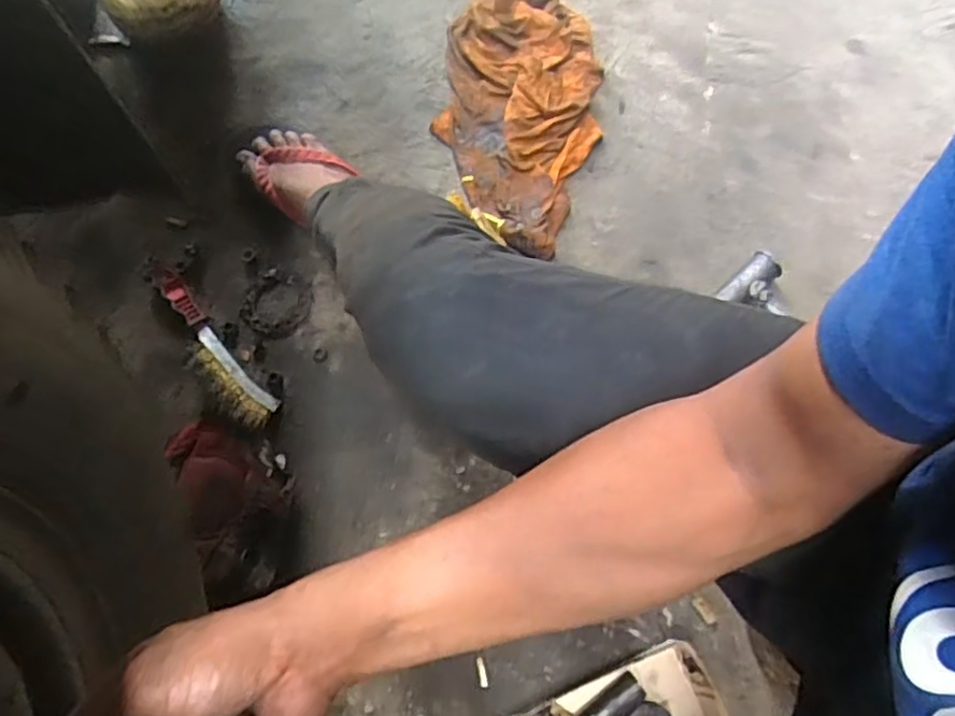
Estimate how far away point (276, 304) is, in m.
0.835
